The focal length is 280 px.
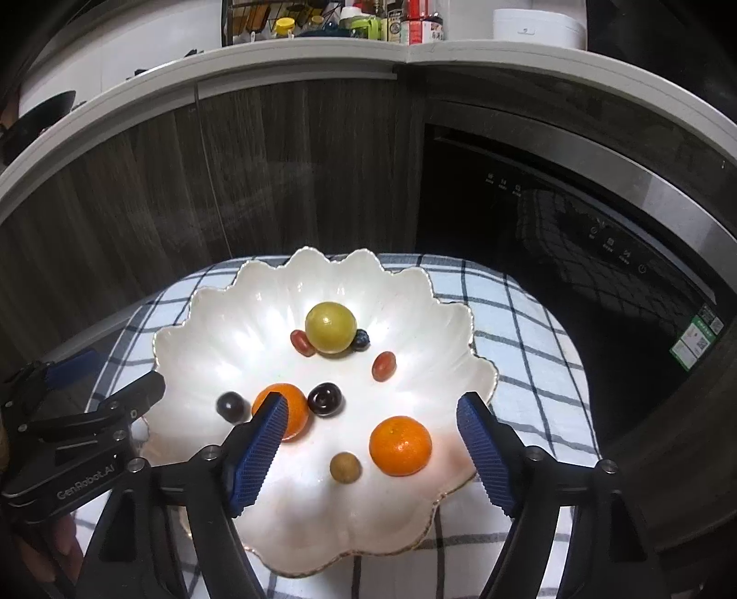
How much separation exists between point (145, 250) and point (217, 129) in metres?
0.24

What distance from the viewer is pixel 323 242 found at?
570mm

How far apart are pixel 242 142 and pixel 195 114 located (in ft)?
0.33

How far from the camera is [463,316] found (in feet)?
0.74

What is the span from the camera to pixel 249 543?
0.386 feet

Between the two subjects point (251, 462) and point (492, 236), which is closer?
point (251, 462)

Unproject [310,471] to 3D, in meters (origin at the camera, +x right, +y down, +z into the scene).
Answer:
(-0.048, 0.118, 0.193)

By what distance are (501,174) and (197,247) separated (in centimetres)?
52.5

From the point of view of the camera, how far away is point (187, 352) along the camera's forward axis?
8.96 inches

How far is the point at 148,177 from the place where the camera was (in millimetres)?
300

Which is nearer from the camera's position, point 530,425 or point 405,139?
point 530,425

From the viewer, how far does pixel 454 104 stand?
369 mm

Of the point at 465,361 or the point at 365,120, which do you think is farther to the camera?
the point at 365,120

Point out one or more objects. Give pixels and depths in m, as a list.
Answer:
- white scalloped ceramic dish [198, 322]: 0.243 m

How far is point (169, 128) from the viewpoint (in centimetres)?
27.3

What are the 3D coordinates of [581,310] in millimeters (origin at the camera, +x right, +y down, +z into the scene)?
(309, -11, 336)

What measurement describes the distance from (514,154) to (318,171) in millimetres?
337

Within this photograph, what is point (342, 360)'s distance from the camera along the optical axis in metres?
0.27
